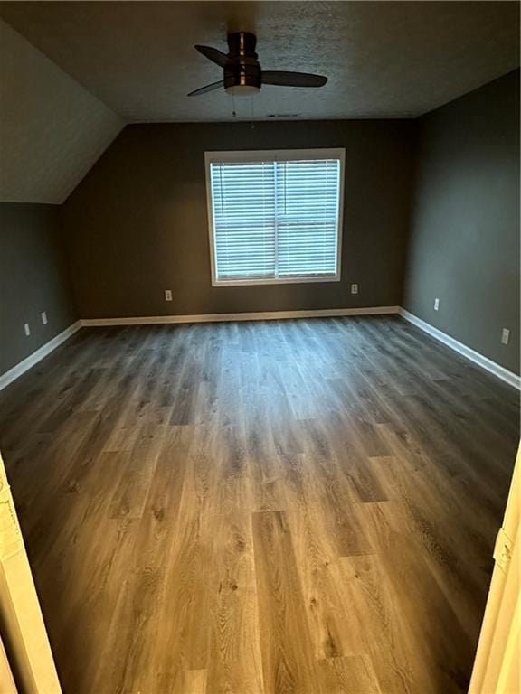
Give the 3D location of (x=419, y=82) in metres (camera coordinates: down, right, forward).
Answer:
(-2.24, 1.34, 3.46)

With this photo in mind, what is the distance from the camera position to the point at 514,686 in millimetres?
772

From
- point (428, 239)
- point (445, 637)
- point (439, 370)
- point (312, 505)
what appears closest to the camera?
point (445, 637)

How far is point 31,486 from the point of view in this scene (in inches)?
88.3

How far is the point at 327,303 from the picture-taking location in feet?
18.0

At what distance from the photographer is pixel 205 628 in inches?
57.3

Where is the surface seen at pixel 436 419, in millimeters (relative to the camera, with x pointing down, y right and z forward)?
(510, 1232, 2867)

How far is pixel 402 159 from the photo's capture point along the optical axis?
5055mm

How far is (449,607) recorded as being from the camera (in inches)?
59.5

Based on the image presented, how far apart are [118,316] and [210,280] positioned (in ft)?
4.25

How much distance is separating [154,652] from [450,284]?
4.11 m

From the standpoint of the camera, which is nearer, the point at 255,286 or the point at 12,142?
the point at 12,142

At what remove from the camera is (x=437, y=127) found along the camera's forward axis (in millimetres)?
4430

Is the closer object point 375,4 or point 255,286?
point 375,4

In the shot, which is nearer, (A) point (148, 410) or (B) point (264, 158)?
(A) point (148, 410)

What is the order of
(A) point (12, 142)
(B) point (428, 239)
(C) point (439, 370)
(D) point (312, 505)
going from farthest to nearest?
(B) point (428, 239) → (C) point (439, 370) → (A) point (12, 142) → (D) point (312, 505)

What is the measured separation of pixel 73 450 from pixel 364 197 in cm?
439

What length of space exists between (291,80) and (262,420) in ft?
7.22

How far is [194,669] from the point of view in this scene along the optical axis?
4.35ft

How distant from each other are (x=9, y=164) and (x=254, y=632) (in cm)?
366

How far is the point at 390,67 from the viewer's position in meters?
3.05

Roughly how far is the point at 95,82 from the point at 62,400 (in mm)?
2511

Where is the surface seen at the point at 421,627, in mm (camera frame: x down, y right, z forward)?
(990, 566, 1443)
